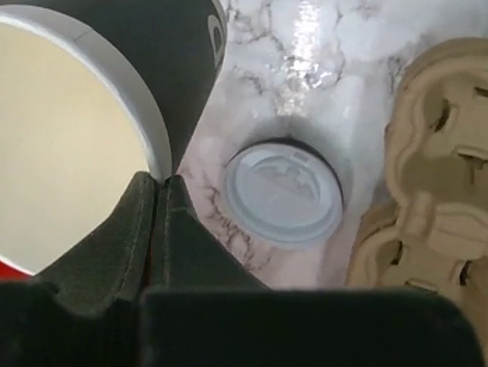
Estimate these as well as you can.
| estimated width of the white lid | 9.0 cm |
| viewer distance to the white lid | 42.3 cm |
